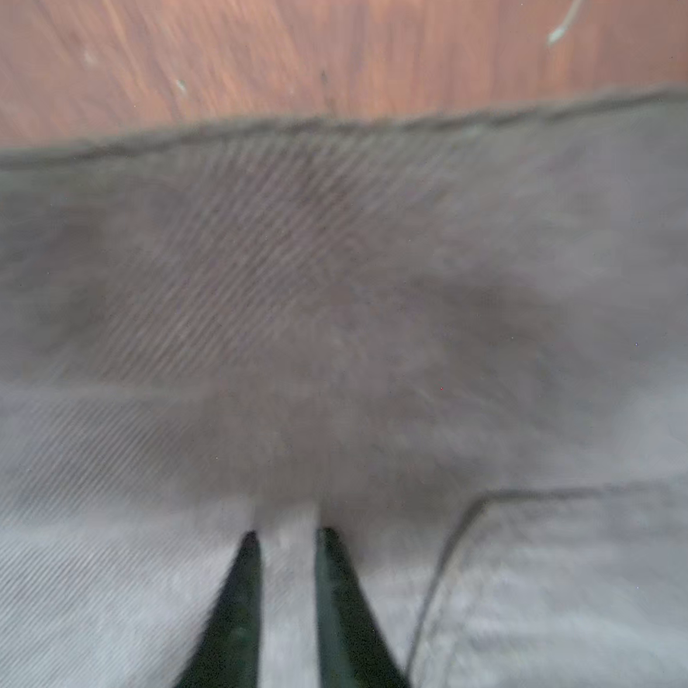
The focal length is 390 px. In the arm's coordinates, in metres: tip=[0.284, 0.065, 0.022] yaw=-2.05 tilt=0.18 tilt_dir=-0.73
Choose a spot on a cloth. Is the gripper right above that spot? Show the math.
Cloth: pixel (96, 355)
Where the gripper would land: (287, 537)
Offset right in the image ≈ -0.043 m
Offset up in the image ≈ 0.045 m
Image right, in the arm's axes = (cos(yaw), sin(yaw)) = (cos(-2.05), sin(-2.05)) = (-0.461, -0.887)
Image up, in the arm's axes = (-sin(yaw), cos(yaw)) = (0.887, -0.461)
Move = offset right × image right + offset up × image up = -0.043 × (-0.461, -0.887) + 0.045 × (0.887, -0.461) = (0.060, 0.017) m
Target = tip + move = (0.284, 0.065) + (0.060, 0.017) = (0.344, 0.082) m
Distance to move = √(0.060² + 0.017²) = 0.062 m
Lined up (within 0.02 m)? 0.062 ≥ 0.02, so no
